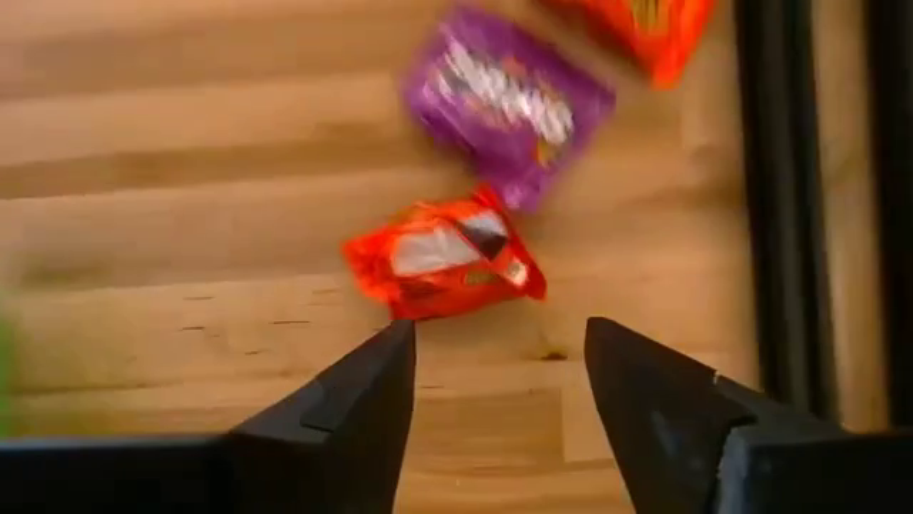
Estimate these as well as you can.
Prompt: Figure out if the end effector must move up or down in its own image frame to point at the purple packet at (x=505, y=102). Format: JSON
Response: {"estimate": "up"}

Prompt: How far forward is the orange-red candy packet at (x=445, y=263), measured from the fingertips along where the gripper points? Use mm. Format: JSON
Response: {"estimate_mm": 75}

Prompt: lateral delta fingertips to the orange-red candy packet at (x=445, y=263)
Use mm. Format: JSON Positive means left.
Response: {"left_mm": 19}

